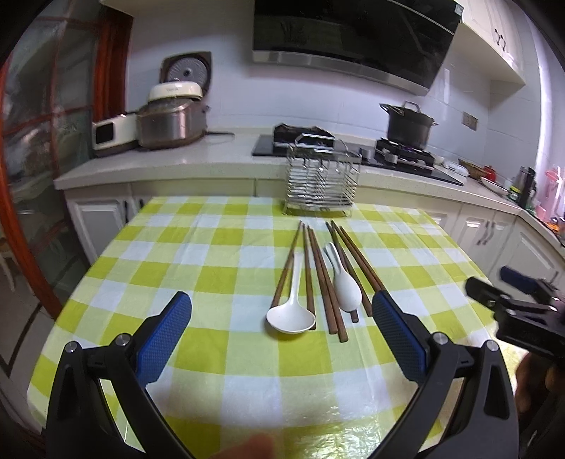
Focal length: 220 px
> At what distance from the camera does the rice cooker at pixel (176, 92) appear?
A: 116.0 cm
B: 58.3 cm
B
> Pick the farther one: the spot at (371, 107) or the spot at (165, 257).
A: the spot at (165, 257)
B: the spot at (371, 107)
B
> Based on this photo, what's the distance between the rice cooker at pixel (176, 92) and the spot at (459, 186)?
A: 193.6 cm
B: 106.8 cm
B
